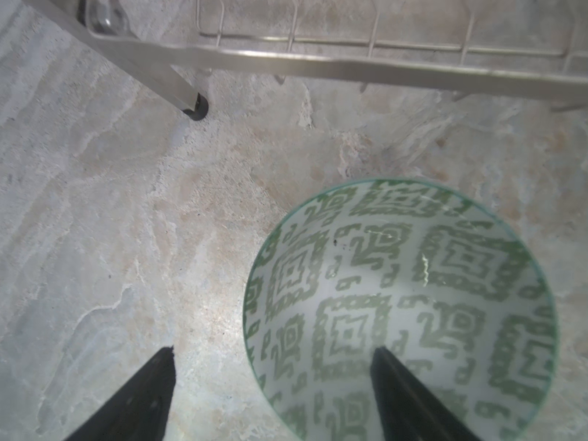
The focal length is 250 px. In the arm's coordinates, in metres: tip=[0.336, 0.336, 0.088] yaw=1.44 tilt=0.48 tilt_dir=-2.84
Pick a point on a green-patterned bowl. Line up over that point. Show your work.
Green-patterned bowl: pixel (388, 264)
Spot straight below the gripper: (289, 310)
Offset right in the image ~ 0.058 m
Offset up in the image ~ 0.024 m
Image right, in the arm's axes = (cos(yaw), sin(yaw)) = (cos(1.44), sin(1.44)) = (0.130, 0.991)
Image up, in the arm's axes = (-sin(yaw), cos(yaw)) = (-0.991, 0.130)
Move = offset right * image right + offset up * image up = 0.058 * (0.130, 0.991) + 0.024 * (-0.991, 0.130) = (-0.016, 0.061) m
New position = tip + move = (0.336, 0.336) + (-0.016, 0.061) = (0.320, 0.397) m
Length of the move = sqrt((-0.016)**2 + 0.061**2) = 0.063 m
Already lined up (within 0.02 m)? 0.063 >= 0.02, so no
